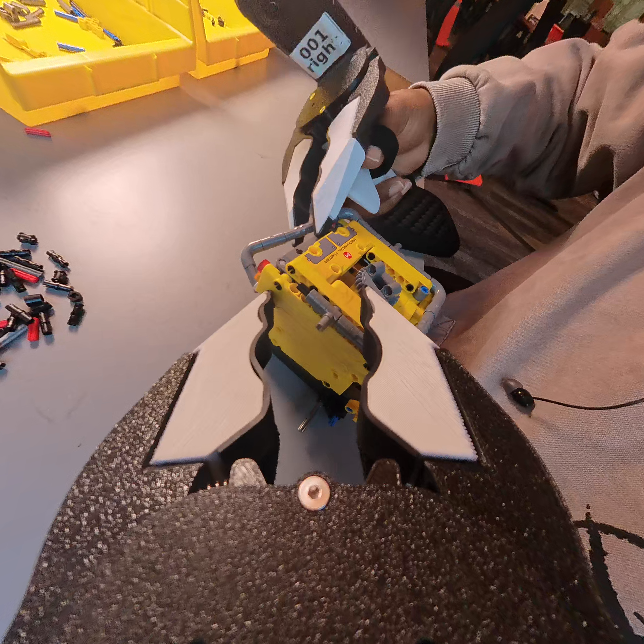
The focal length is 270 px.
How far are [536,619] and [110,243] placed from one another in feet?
0.978

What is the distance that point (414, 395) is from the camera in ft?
0.255

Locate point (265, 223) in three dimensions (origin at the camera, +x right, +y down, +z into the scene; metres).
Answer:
(-0.063, -0.109, 0.299)

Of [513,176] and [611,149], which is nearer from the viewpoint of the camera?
[611,149]

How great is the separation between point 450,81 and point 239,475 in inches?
13.70

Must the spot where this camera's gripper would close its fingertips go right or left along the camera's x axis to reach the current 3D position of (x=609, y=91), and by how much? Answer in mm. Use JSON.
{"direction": "right", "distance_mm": 275}

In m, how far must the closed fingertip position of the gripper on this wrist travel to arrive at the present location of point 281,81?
0.504

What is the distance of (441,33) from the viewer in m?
3.532

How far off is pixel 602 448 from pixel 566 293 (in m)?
0.108

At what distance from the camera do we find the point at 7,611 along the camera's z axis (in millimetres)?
126

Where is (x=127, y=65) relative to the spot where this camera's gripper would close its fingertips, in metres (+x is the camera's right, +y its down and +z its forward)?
(-0.190, -0.236, 0.111)

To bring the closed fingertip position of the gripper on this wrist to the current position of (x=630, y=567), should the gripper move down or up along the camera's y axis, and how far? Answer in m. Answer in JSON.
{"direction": "down", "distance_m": 0.135}

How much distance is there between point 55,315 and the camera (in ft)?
0.615

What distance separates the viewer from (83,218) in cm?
22.5

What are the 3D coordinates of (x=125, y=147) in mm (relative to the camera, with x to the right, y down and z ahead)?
(-200, -177, 274)

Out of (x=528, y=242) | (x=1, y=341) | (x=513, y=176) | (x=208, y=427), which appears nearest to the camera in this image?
(x=208, y=427)

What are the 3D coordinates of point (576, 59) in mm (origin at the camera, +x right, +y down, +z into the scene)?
(262, -270, 278)

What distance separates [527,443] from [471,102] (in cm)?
31.3

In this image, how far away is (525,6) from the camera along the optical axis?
0.774m

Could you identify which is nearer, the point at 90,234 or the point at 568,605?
the point at 568,605

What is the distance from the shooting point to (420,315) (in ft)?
0.547

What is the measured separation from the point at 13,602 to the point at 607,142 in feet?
1.771

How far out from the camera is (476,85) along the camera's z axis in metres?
0.255

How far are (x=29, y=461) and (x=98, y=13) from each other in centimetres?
49.7

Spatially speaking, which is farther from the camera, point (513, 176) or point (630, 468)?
point (513, 176)

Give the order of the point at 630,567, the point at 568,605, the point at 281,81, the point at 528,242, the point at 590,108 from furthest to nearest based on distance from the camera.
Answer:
the point at 528,242 → the point at 281,81 → the point at 590,108 → the point at 630,567 → the point at 568,605

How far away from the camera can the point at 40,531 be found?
141 millimetres
